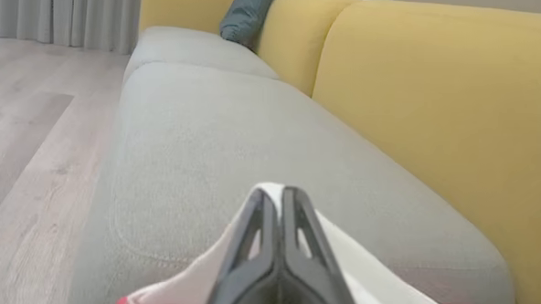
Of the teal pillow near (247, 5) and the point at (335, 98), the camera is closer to the point at (335, 98).
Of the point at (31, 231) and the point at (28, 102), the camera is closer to the point at (31, 231).
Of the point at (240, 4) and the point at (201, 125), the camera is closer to the point at (201, 125).
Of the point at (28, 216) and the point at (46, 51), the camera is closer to the point at (28, 216).
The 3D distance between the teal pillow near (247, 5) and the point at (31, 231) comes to 164 centimeters.
